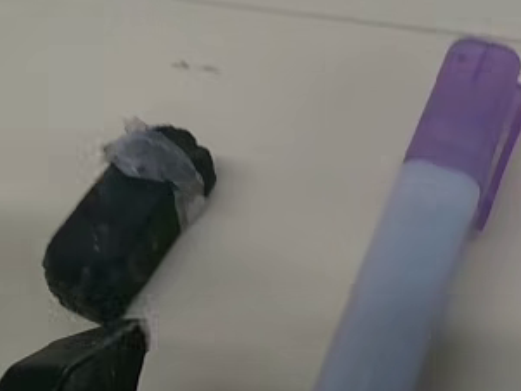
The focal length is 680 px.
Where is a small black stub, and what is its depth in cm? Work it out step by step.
Position in the image: (127, 222)
Edge pixels: (76, 312), (179, 130)
Apparent span = √((179 − 76)² + (312 − 130)²) = 209 px
True span ≈ 4.2 cm
Depth = focal length × true span ÷ apparent span = 680 × 4.2 ÷ 209 = 13.7 cm
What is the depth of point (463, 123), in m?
0.134
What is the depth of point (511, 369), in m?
0.125
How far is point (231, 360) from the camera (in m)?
0.128
